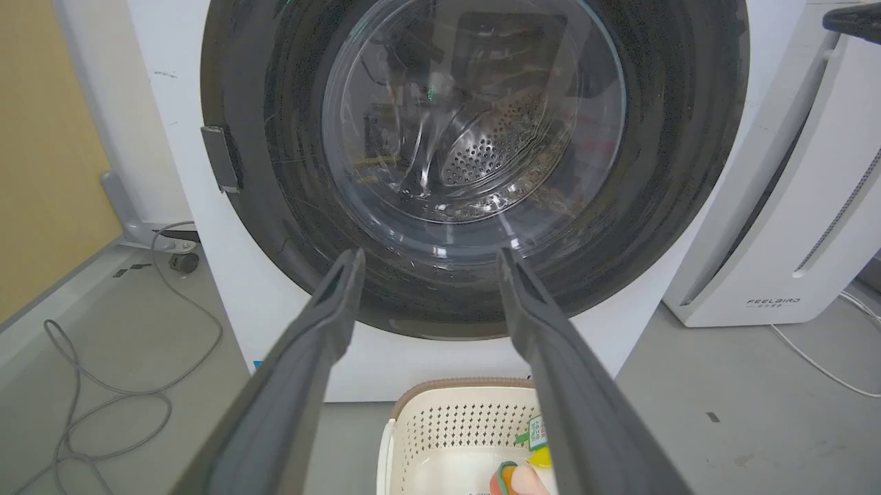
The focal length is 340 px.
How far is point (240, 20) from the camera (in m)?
0.259
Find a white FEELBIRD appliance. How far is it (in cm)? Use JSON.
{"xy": [791, 205], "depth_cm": 58.4}
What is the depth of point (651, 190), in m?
0.348
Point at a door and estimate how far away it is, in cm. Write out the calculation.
Position in the image: (276, 205)
Edges: (213, 170), (721, 170)
Size in pixels = 721 - 213 = 508 px
Real size ≈ 48.5 cm
Depth = focal length * real size / size in pixels = 340 * 48.5 / 508 = 32.5 cm
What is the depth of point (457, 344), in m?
0.502
